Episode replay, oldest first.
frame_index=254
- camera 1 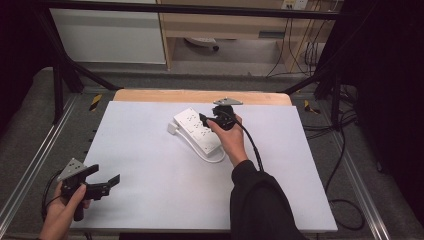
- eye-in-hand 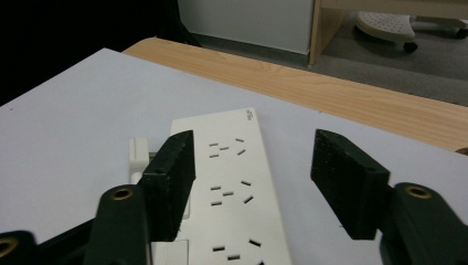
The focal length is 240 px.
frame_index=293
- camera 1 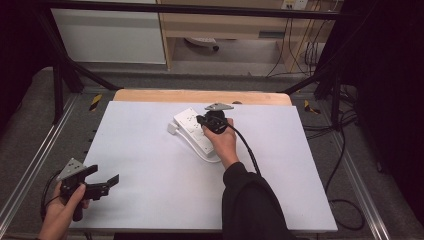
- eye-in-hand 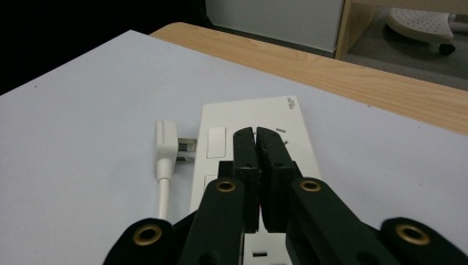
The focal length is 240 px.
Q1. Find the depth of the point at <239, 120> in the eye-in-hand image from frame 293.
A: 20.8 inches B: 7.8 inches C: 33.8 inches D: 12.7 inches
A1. B

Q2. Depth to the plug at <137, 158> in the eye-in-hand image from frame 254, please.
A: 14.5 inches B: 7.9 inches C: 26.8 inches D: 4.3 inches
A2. B

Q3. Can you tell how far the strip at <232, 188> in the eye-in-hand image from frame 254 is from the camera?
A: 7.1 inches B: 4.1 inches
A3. A

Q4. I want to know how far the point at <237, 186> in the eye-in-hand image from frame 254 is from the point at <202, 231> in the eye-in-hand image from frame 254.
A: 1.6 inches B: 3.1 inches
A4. A

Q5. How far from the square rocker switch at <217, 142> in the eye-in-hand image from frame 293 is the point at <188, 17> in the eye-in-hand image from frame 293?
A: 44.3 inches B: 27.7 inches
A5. A

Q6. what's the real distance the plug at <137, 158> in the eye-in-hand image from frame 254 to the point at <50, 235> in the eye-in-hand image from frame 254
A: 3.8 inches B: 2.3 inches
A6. A

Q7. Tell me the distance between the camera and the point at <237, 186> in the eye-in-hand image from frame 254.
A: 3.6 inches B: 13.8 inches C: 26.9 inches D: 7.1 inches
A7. D

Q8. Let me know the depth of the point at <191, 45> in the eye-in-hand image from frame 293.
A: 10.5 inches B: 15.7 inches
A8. B

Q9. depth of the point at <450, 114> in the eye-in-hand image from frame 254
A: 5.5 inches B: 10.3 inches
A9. B

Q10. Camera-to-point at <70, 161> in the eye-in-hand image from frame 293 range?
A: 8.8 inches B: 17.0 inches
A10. A

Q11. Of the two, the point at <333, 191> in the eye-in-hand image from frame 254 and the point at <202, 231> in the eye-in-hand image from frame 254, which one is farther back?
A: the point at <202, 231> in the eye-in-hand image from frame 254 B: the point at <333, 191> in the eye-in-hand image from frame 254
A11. A

